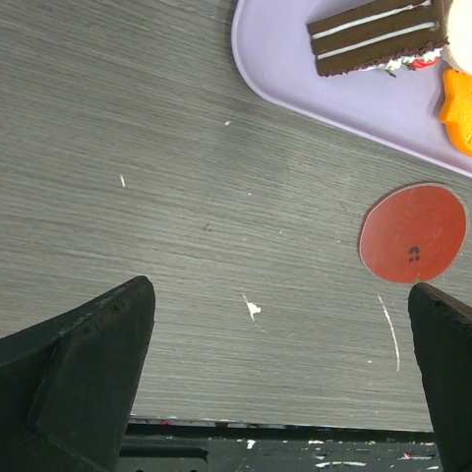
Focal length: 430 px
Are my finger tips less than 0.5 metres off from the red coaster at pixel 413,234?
yep
